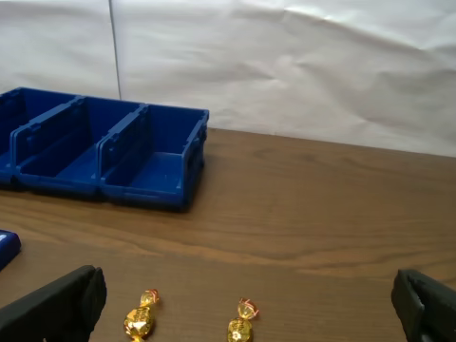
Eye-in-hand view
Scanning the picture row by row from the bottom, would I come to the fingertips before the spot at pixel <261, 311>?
No.
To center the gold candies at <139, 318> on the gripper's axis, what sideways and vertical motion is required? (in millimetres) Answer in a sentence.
Aligning the claw with the gold candies at <139, 318> in the tool frame takes 93 millimetres to the left and 146 millimetres down.
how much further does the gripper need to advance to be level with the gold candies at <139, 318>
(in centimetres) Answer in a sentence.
Measured along the approach axis, the fingertips are short of the gold candies at <139, 318> by 8.9 centimetres.
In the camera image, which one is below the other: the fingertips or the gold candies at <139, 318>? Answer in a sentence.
In the camera image, the gold candies at <139, 318> is below the fingertips.
